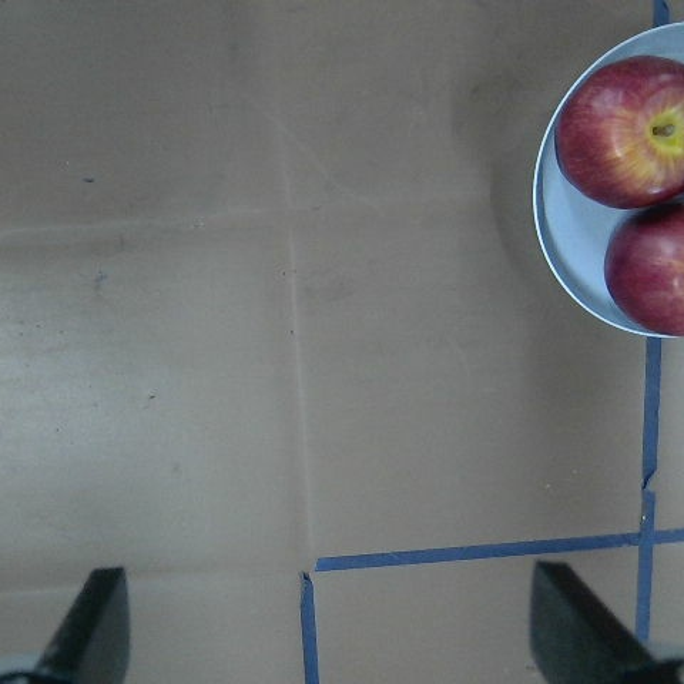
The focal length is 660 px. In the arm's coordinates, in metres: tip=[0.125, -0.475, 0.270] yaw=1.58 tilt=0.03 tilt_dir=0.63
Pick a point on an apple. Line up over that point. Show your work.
Apple: pixel (639, 127)
Spot straight below the gripper: (291, 381)
Error right in the image ≈ 0.175 m
Error up in the image ≈ 0.141 m
Image right, in the arm's axes = (cos(yaw), sin(yaw)) = (cos(1.58), sin(1.58)) = (-0.009, 1.000)
Image up, in the arm's axes = (-sin(yaw), cos(yaw)) = (-1.000, -0.009)
Move = error right × image right + error up × image up = 0.175 × (-0.009, 1.000) + 0.141 × (-1.000, -0.009) = (-0.143, 0.174) m
New position = tip + move = (0.125, -0.475) + (-0.143, 0.174) = (-0.018, -0.301) m
Length of the move = √((-0.143)² + 0.174²) = 0.225 m
Lined up to begin with (within 0.02 m)? 0.225 ≥ 0.02, so no
